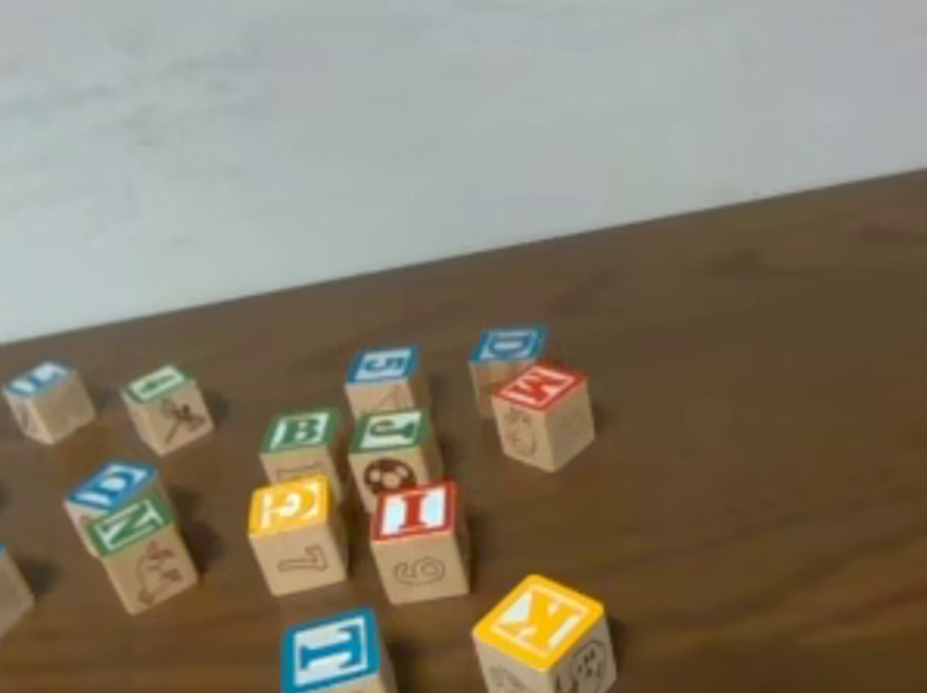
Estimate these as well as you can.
Edge to edge, the yellow block @ [536, 623] spans 1 inch.
The estimated depth of the yellow block @ [536, 623] from the camera is 12 inches.
